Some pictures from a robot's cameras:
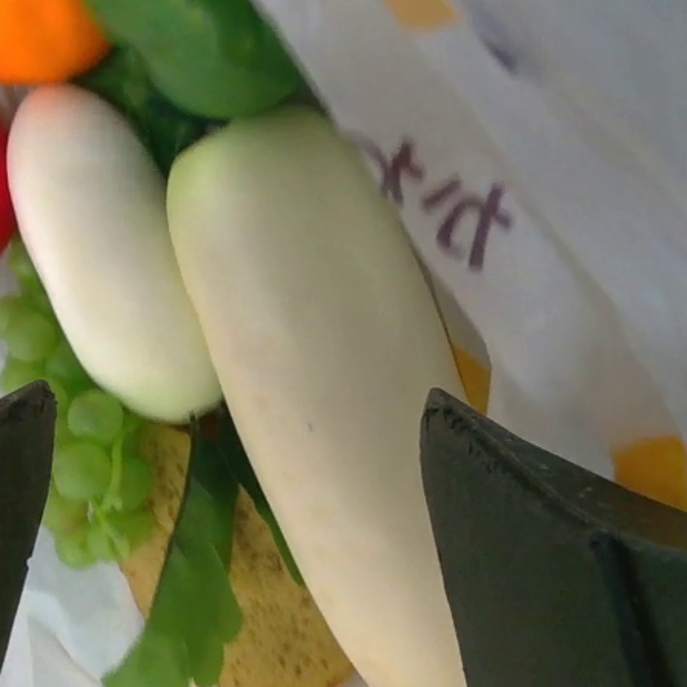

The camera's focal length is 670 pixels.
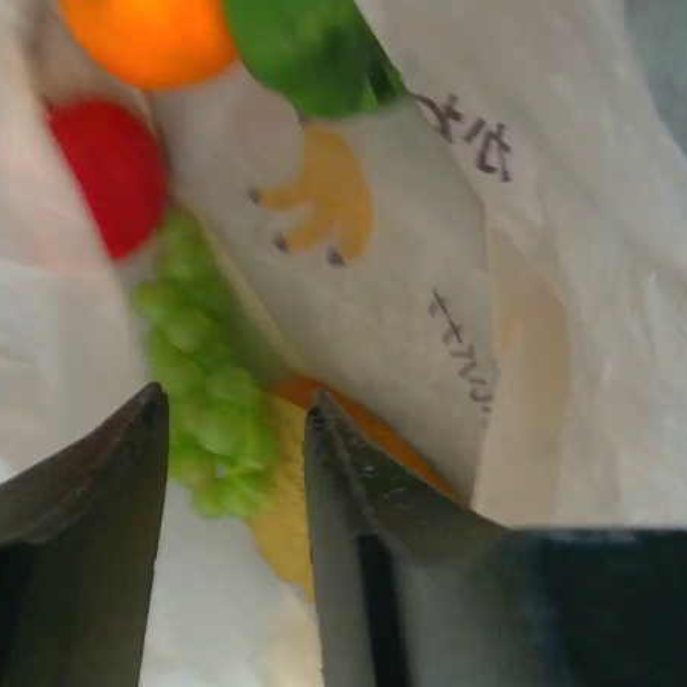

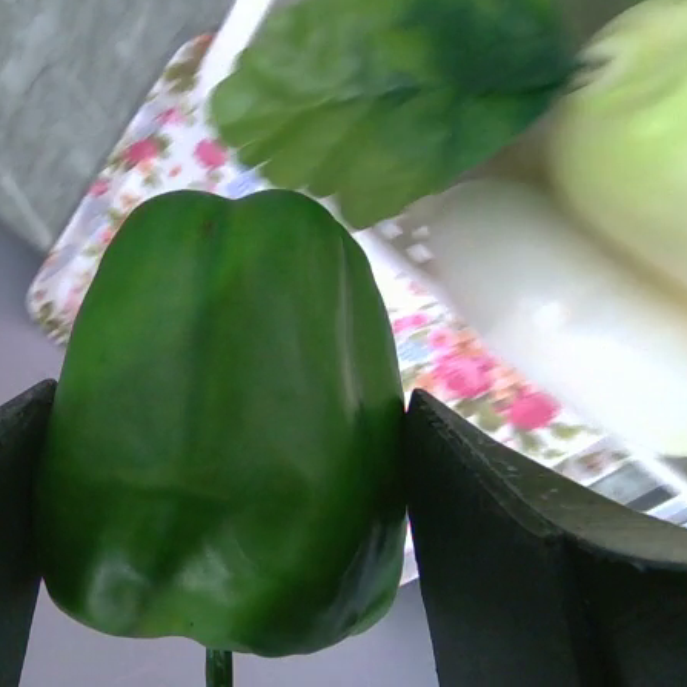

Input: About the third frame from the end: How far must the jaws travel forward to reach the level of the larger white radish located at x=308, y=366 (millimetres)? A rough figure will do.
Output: Approximately 22 mm.
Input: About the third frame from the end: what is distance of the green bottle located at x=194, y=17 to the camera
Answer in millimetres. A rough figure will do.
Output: Approximately 172 mm.
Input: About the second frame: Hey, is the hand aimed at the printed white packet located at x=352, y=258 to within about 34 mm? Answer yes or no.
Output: No.
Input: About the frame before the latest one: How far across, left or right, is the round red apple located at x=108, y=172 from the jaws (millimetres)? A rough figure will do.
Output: Left 61 mm.
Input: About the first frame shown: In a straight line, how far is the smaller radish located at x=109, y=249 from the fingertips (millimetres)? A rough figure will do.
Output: Approximately 91 mm.
